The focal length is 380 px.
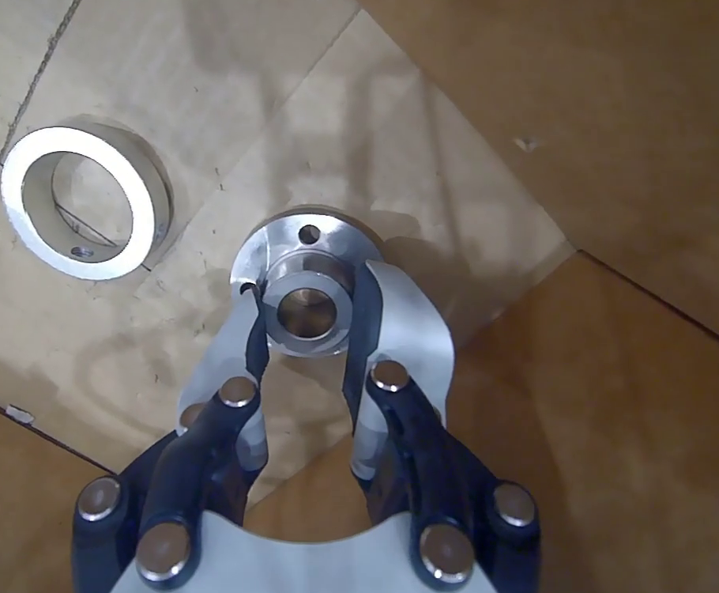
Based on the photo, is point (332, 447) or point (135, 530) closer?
point (135, 530)

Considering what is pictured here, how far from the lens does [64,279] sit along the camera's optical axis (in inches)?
5.59

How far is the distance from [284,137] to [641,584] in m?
0.147

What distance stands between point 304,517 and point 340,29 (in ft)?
0.634

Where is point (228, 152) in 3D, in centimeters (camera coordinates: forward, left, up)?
(12.6, 4.5, 4.8)

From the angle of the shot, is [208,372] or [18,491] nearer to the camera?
[208,372]

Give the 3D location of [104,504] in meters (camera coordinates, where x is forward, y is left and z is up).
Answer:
(0.068, 0.046, -0.038)

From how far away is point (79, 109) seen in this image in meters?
0.114

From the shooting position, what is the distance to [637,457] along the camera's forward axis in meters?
0.100

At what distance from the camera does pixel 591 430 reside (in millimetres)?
112

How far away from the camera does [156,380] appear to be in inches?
6.68

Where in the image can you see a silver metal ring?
[77,201]

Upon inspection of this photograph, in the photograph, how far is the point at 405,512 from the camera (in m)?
0.076

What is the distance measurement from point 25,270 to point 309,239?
114 mm

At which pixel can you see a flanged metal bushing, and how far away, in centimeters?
[309, 236], 13.4 centimeters

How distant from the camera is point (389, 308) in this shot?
0.103 metres

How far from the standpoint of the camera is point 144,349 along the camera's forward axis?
0.527 feet

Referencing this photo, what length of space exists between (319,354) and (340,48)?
99mm

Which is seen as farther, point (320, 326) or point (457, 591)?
point (320, 326)
